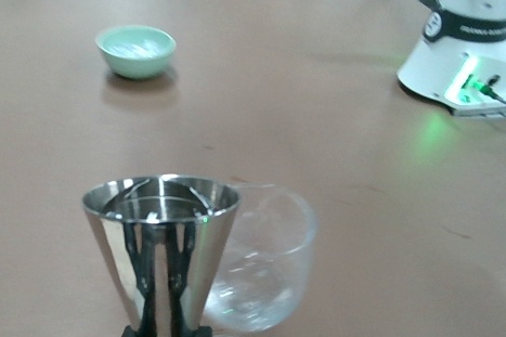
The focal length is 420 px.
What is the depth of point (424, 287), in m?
0.46
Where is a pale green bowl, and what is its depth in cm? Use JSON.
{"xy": [140, 46], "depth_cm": 78.5}
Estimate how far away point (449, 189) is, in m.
0.59
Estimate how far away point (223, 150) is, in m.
0.62
